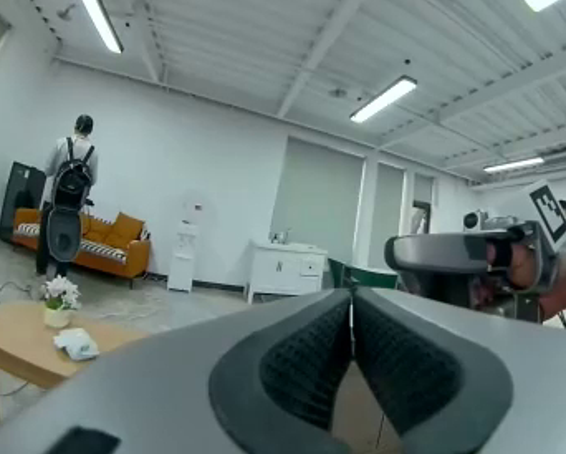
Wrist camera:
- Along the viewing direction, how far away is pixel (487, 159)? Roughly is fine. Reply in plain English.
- Close to 12 feet.
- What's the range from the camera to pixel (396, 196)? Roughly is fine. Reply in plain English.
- Roughly 15 feet from the viewpoint.
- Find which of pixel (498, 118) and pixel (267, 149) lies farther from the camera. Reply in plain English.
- Pixel (267, 149) is the farther one.
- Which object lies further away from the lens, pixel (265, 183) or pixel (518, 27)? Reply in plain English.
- Pixel (265, 183) is deeper.
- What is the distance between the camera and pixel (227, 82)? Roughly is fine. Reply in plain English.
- It's roughly 11 feet from the lens.
